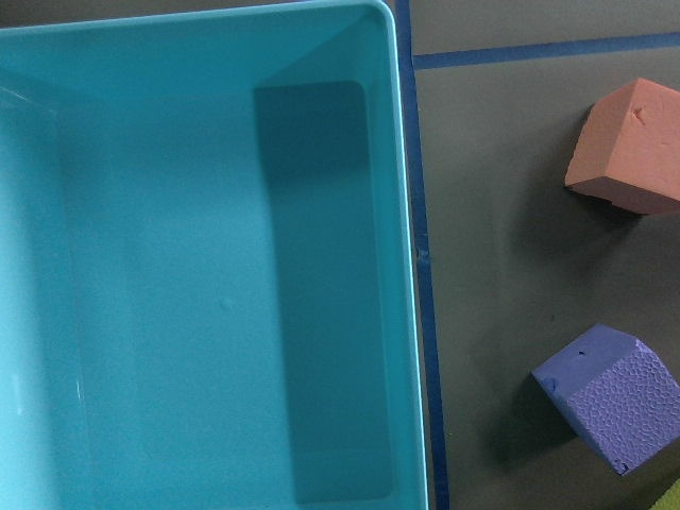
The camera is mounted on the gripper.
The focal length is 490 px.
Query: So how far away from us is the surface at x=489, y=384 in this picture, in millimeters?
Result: 356 mm
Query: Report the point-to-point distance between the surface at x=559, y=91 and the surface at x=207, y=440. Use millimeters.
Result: 353 mm
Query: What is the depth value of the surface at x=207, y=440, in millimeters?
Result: 360 mm
